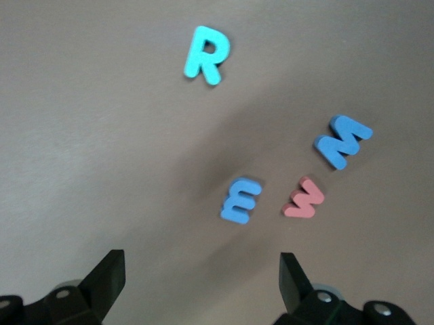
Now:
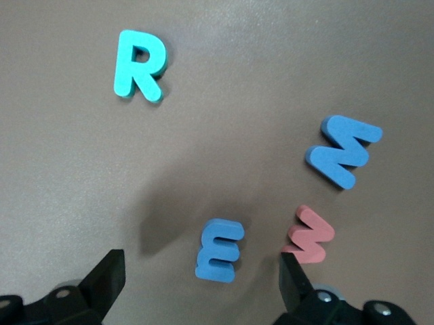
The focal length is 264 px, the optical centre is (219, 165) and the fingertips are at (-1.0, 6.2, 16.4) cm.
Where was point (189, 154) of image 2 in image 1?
[230, 127]
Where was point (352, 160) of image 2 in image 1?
[347, 149]
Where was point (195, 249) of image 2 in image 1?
[223, 197]
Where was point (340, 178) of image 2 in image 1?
[336, 161]
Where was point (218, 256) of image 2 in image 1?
[239, 205]
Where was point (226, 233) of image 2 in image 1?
[248, 189]
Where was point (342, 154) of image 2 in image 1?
[341, 144]
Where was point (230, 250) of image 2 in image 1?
[249, 201]
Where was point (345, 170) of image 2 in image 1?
[340, 156]
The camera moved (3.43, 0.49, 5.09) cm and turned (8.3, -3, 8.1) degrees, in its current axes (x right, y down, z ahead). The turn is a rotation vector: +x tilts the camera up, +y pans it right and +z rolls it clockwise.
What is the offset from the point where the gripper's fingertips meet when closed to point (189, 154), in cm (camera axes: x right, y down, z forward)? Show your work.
In image 1: (230, 127)
Lens distortion: small
Without the rotation = (230, 127) rotated by (-8.3, 3, -8.1) degrees = (241, 163)
Disparity in x = 241 - 189 = 52 px
Pixels from centre = 241 - 219 = 22 px
Depth = (focal length * move right - pixels from centre * move ahead) / disparity = (264 * 3.43 - 22 * 5.09) / 52 = (905.52 - 111.98) / 52 = 793.54 / 52 = 15.3 cm
Right of the camera = (x - centre x) * depth / focal length = (189 - 219) * 15.3 / 264 = -1.7 cm
Down from the camera = (y - centre y) * depth / focal length = (154 - 165) * 15.3 / 264 = -0.6 cm
From the fingertips = (right, down, depth) - fingertips = (-1.7, -0.6, 15.3) - (-1.0, 6.2, 16.4) = (-0.7, -6.8, -1.1) cm
Between the fingers? no
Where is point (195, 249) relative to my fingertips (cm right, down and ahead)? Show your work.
In image 1: (223, 197)
Lens distortion: small
Without the rotation = (223, 197) rotated by (-8.3, 3, -8.1) degrees = (245, 235)
Disparity in x = 245 - 195 = 50 px
Pixels from centre = 245 - 219 = 26 px
Depth = (focal length * move right - pixels from centre * move ahead) / disparity = (264 * 3.43 - 26 * 5.09) / 50 = (905.52 - 132.34) / 50 = 773.18 / 50 = 15.5 cm
Right of the camera = (x - centre x) * depth / focal length = (195 - 219) * 15.5 / 264 = -1.4 cm
Down from the camera = (y - centre y) * depth / focal length = (249 - 165) * 15.5 / 264 = 4.9 cm
From the fingertips = (right, down, depth) - fingertips = (-1.4, 4.9, 15.5) - (-1.0, 6.2, 16.4) = (-0.4, -1.3, -0.9) cm
Between the fingers? maybe
